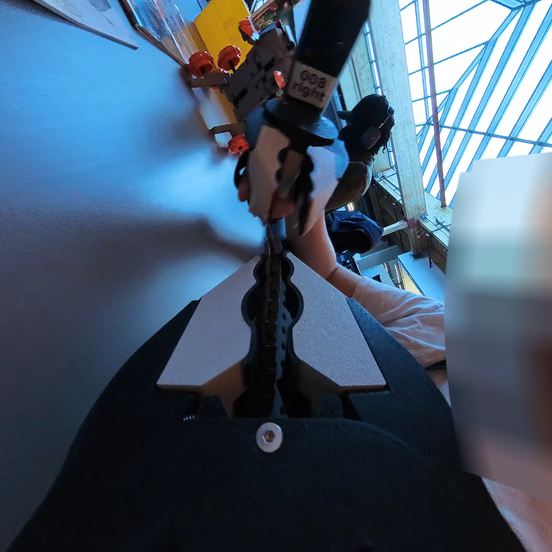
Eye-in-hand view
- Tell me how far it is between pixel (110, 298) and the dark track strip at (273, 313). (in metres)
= 0.085
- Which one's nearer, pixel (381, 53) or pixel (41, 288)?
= pixel (41, 288)
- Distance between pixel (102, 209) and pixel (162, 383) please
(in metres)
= 0.118
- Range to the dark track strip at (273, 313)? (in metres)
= 0.125
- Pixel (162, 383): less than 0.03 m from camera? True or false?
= False.
